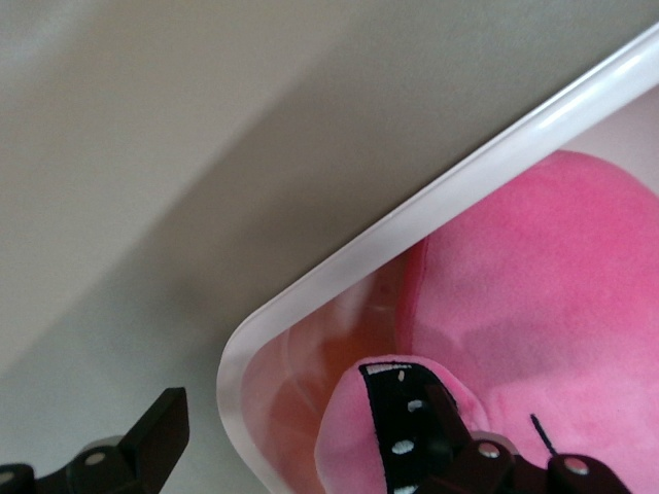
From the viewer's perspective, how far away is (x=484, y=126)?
0.240m

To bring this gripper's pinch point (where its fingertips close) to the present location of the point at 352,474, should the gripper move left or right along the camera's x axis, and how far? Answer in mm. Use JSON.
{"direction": "right", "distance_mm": 19}

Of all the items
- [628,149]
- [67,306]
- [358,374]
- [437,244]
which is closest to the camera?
[358,374]

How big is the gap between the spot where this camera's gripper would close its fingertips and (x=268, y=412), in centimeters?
4.8

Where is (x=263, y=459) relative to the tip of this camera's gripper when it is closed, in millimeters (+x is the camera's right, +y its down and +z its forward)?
(-22, 40, 24)

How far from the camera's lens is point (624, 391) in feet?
0.554

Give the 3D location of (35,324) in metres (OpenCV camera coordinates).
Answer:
(-0.281, 0.072, 0.373)

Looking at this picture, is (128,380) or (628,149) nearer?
(628,149)

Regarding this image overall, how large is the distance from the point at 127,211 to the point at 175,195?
47 mm

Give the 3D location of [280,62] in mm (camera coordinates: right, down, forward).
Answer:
(-34, -122, 260)

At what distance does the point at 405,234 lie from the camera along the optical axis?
143 mm

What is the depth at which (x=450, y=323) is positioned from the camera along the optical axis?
0.190 m

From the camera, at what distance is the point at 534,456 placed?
0.169 metres

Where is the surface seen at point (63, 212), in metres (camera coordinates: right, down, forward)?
(-0.224, -0.030, 0.329)

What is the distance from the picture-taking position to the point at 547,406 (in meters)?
0.172

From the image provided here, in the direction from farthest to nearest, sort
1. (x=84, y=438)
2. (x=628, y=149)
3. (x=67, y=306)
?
1. (x=84, y=438)
2. (x=67, y=306)
3. (x=628, y=149)

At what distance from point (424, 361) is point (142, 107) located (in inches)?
10.33

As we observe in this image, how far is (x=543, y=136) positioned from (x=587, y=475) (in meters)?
0.093

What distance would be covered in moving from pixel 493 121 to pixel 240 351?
0.637ft

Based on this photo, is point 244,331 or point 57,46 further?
point 57,46

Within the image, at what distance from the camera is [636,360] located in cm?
17.0

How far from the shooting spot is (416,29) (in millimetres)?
236

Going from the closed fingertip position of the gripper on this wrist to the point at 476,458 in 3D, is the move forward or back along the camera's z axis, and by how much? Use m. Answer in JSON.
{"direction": "back", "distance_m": 0.063}

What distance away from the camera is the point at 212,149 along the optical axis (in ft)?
0.941

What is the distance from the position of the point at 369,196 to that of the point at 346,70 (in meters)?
0.081

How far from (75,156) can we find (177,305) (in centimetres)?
14.2

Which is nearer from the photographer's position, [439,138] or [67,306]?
[439,138]
